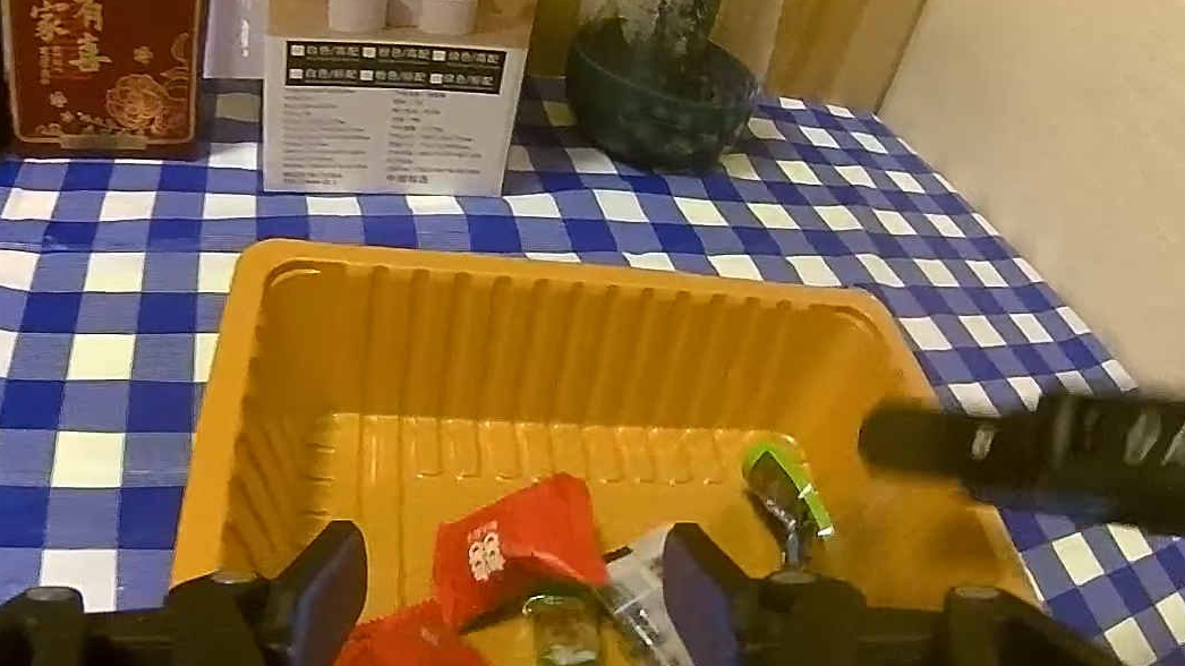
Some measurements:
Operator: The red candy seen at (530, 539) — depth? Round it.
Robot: 27 cm from the camera.
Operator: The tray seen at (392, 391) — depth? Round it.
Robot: 34 cm from the camera.
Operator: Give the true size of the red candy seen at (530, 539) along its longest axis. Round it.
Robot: My estimate is 6 cm.
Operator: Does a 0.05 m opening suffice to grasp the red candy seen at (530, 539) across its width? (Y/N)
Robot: Y.
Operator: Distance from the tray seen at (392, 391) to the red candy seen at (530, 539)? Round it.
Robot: Best guess: 10 cm.
